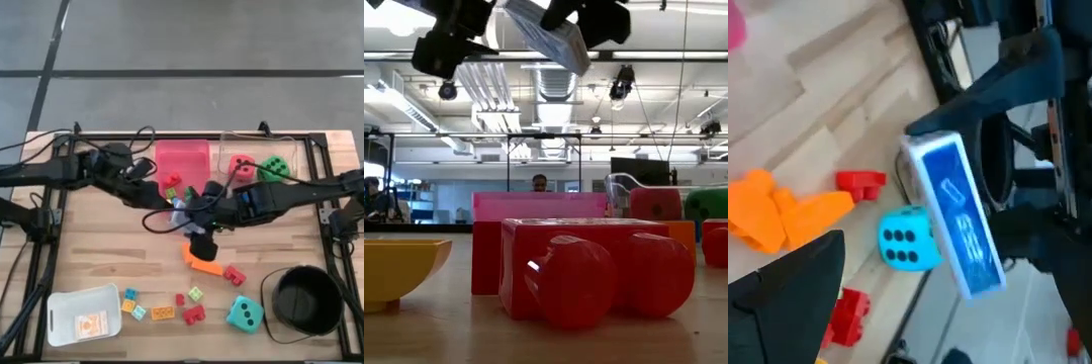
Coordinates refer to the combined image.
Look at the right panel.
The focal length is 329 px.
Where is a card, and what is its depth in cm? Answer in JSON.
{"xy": [954, 231], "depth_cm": 12.5}
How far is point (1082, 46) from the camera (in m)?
0.15
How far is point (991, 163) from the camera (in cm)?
60.0
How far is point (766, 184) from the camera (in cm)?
30.1
